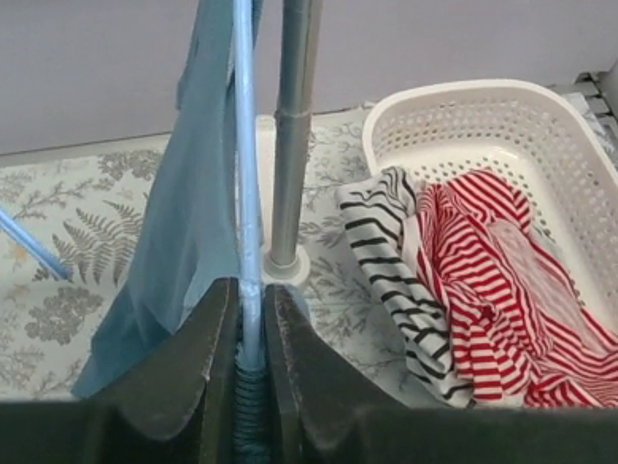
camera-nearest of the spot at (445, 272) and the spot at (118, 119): spot at (445, 272)
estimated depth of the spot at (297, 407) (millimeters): 78
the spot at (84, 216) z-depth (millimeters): 636
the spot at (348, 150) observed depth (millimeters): 719
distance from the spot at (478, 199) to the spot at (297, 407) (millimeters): 605
